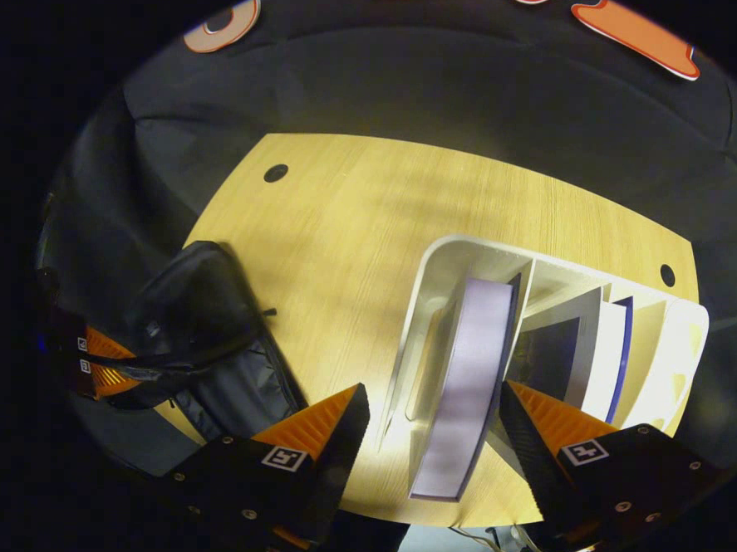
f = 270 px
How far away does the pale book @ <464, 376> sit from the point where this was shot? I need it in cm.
12.5

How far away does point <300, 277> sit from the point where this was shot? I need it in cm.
40.3

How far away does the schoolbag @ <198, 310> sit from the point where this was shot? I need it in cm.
36.0

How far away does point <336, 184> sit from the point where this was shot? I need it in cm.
45.5

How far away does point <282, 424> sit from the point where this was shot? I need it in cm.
10.2

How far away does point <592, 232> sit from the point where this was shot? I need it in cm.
34.0

